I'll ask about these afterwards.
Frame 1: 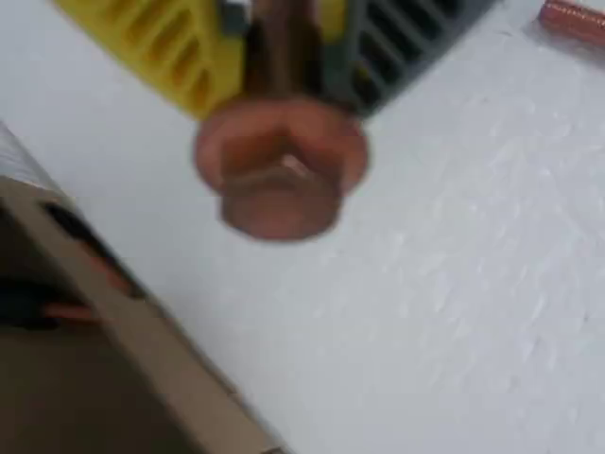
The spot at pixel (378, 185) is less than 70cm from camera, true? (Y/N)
Y

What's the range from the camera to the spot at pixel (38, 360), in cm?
25.3cm

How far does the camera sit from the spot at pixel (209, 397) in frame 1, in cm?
27.4cm

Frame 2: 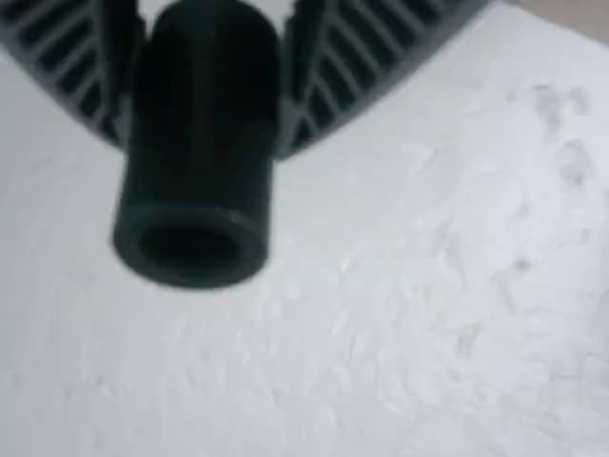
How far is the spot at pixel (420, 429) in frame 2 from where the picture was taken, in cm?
28.8cm

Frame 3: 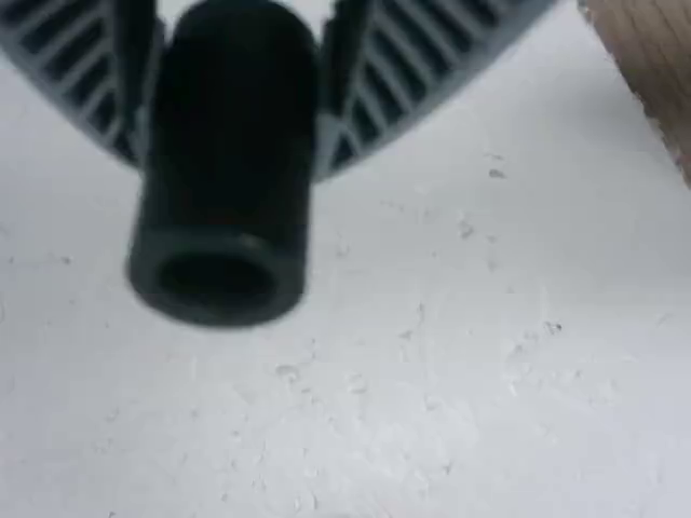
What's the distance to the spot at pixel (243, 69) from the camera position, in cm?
5.9cm

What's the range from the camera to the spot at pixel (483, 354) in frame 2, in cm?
27.7cm

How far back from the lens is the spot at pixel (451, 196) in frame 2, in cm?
26.2cm

